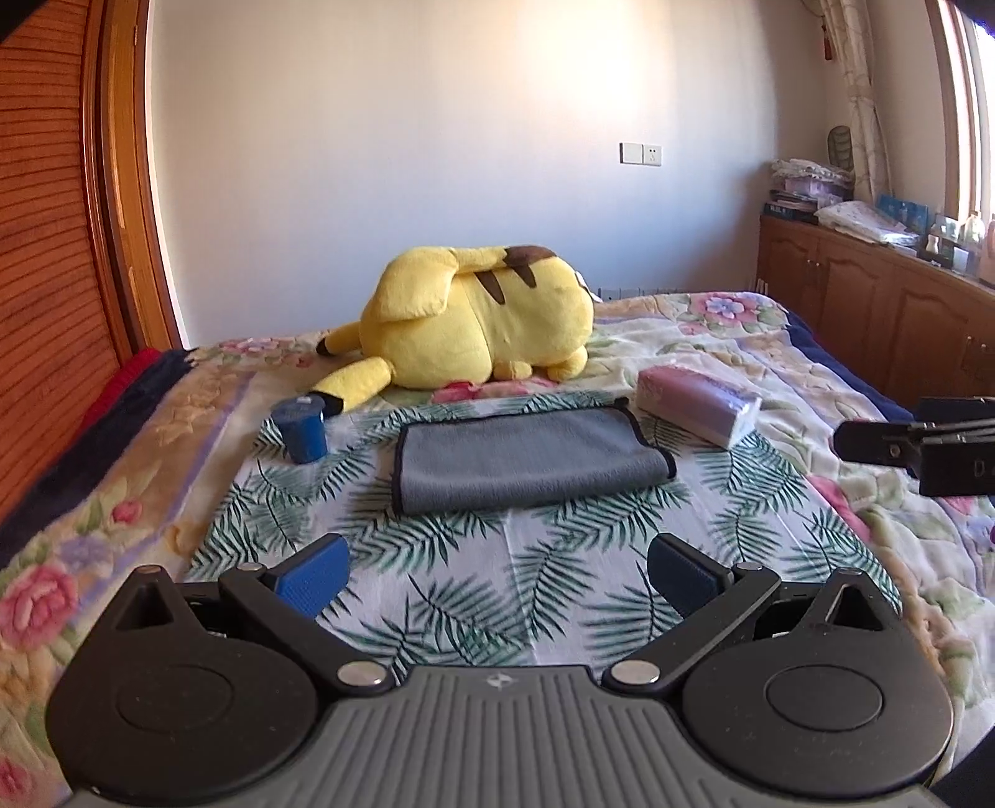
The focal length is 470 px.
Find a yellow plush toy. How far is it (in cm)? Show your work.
Pixel: (479, 317)
Edge pixels: (439, 246), (458, 382)
Size in pixels = √((458 - 439)² + (382 - 246)²) = 137 px
Physical size ≈ 22.3 cm
Depth = focal length · physical size / size in pixels = 470 · 22.3 / 137 = 76.5 cm
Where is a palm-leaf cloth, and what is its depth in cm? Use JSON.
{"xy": [497, 571], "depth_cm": 38.9}
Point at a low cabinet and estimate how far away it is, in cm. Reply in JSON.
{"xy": [871, 298], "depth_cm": 112.2}
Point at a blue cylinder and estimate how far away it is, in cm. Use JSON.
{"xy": [301, 428], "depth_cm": 51.3}
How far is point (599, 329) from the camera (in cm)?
94.7
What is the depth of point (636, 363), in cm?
80.0
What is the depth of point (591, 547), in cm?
40.8
